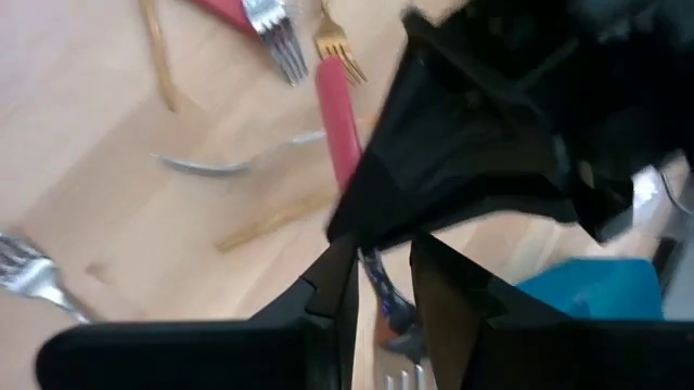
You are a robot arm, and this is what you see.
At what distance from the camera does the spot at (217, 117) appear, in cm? 25.6 centimeters
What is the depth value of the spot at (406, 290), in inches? 12.1 inches
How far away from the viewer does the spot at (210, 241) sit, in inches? 9.9 inches
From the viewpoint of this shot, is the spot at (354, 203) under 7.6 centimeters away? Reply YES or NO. NO
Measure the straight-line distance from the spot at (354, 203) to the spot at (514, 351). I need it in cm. 7.7 centimeters
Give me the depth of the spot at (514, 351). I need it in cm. 5.1 centimeters
